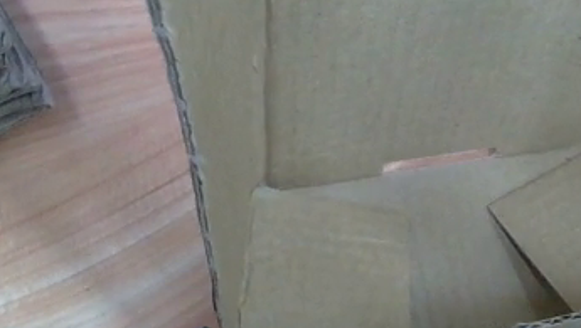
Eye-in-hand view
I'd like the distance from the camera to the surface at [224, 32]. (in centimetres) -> Roughly 11.2 cm
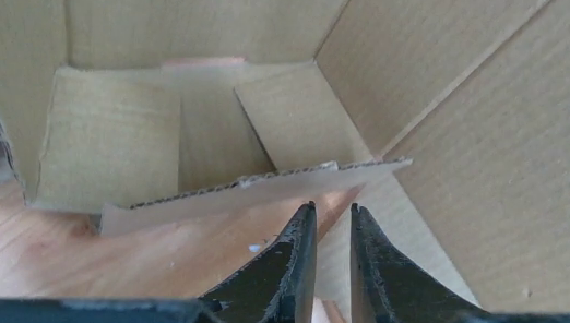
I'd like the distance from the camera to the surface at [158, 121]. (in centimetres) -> Roughly 16.4 cm
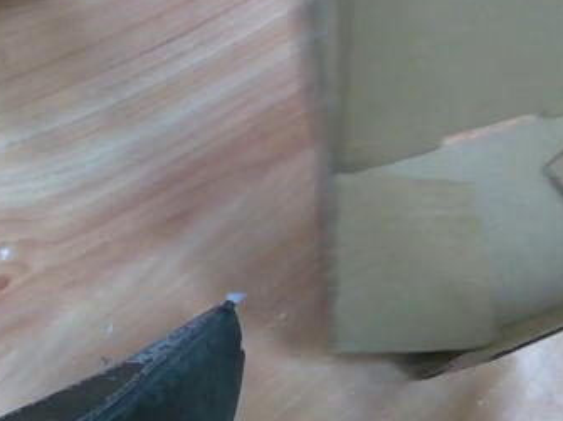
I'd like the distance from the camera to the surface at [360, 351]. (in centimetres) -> Roughly 17.1 cm
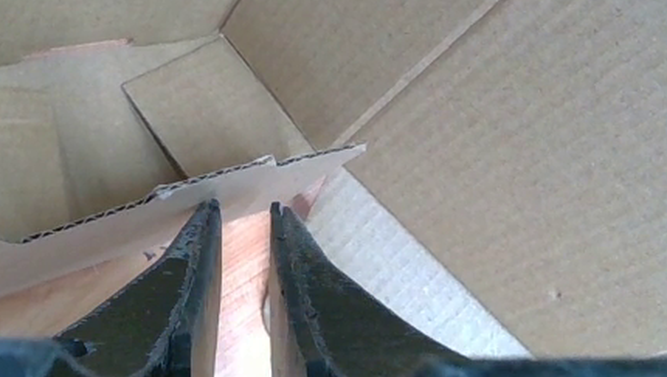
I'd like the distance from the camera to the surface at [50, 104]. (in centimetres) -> Roughly 15.5 cm
